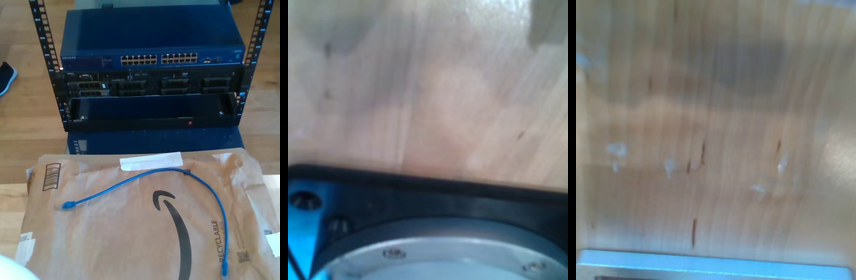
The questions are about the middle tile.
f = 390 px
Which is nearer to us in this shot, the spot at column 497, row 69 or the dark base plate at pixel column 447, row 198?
the spot at column 497, row 69

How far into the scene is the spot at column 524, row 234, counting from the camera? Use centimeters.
14.6 cm

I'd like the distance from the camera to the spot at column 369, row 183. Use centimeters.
13.1 cm

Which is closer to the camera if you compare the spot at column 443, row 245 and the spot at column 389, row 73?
the spot at column 389, row 73

